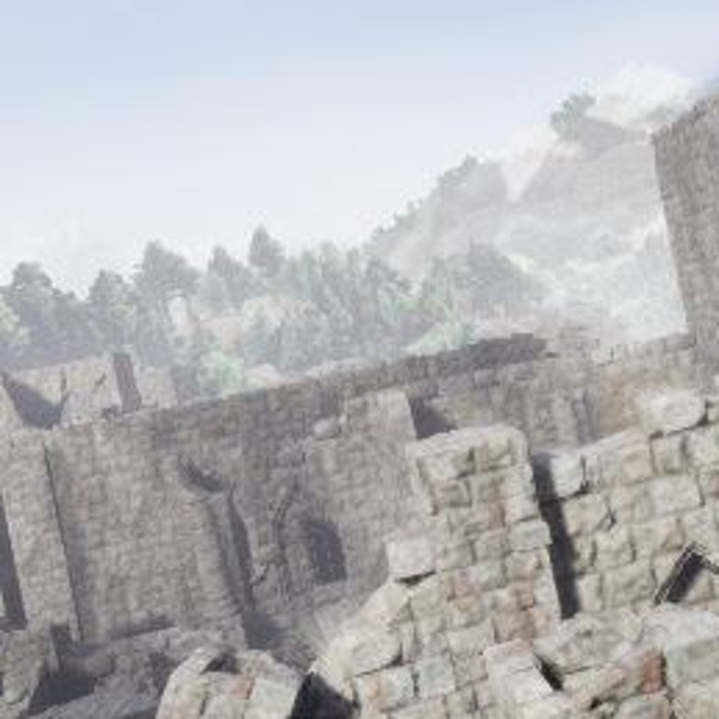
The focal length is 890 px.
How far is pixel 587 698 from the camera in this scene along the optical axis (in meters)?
4.92

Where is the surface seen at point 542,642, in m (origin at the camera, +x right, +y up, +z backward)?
(1.31, -2.01, -6.09)

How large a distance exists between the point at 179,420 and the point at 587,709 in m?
24.1

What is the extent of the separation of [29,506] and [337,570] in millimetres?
8911

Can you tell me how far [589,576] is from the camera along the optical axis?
1028 cm

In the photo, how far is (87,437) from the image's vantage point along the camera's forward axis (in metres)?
27.9

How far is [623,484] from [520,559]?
5.22ft

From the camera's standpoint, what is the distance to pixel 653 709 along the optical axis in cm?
492

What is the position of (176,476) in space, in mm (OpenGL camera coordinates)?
(-4438, -3049, -24022)

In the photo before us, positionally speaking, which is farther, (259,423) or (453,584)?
(259,423)

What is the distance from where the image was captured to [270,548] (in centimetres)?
2428

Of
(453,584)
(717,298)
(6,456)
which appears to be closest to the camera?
(453,584)

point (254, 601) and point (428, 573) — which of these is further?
point (254, 601)

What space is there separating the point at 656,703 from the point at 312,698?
6235mm

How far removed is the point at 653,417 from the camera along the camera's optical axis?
1040cm

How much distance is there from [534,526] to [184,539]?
15.7 meters

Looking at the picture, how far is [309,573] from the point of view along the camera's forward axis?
28226 millimetres

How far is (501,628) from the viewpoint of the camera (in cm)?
990

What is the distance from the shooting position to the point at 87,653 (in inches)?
967

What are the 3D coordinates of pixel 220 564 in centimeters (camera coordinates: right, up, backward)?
(-334, -534, -2380)

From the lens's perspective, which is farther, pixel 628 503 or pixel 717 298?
pixel 717 298

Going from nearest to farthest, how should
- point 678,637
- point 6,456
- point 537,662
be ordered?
point 678,637
point 537,662
point 6,456

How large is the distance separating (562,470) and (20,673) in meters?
17.7
